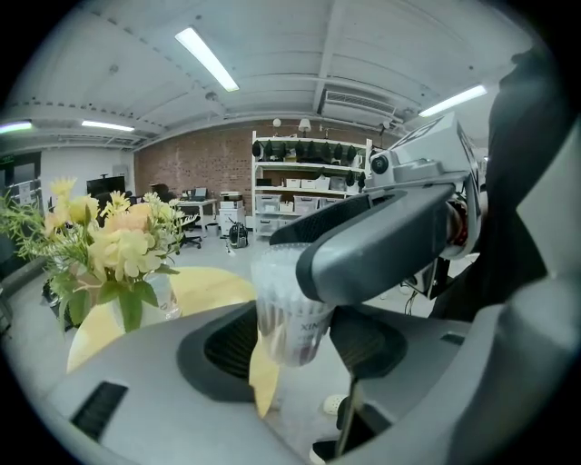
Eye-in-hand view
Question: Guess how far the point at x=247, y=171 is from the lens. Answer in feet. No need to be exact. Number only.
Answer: 9

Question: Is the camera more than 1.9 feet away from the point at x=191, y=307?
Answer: No

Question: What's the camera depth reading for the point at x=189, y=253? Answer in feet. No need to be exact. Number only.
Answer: 6

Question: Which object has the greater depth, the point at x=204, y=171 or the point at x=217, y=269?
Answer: point at x=204, y=171

